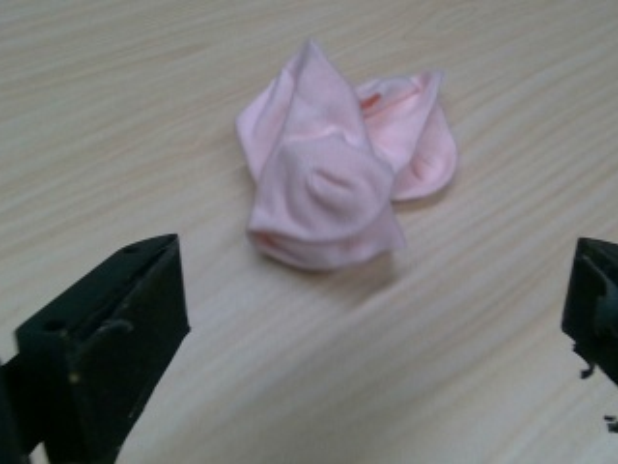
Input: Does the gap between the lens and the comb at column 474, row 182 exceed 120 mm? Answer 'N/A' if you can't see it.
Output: N/A
